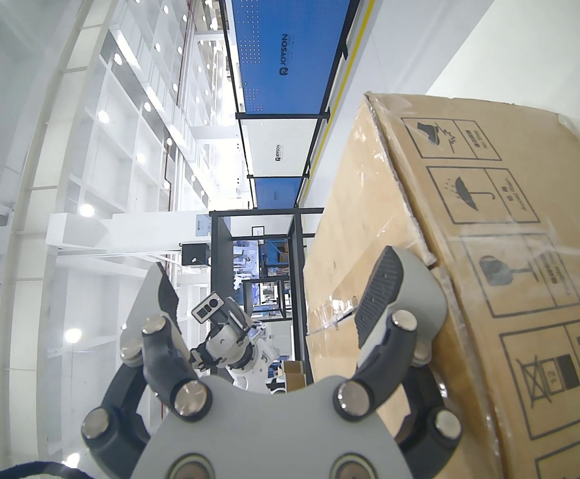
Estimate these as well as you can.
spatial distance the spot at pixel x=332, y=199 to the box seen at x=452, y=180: 0.10 m
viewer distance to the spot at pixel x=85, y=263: 3.17 m
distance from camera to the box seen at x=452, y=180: 0.09 m
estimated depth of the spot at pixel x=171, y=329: 0.08 m
